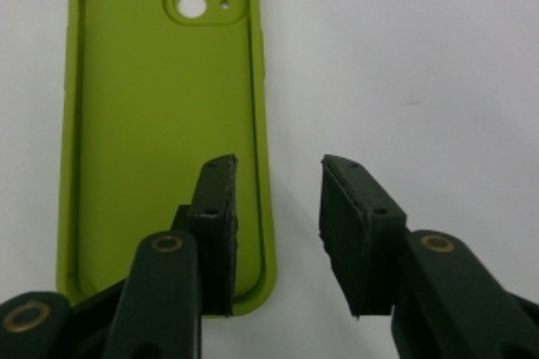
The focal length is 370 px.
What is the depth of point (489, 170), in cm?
15.4
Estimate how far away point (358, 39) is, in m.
0.161
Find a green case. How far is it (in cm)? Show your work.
Position in the image: (163, 113)
Endpoints: (64, 137), (266, 137)
Size in pixels = 266 - 64 = 202 px
Actual size ≈ 7.8 cm
Depth = focal length * actual size / size in pixels = 370 * 7.8 / 202 = 14.3 cm
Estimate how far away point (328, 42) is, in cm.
16.0
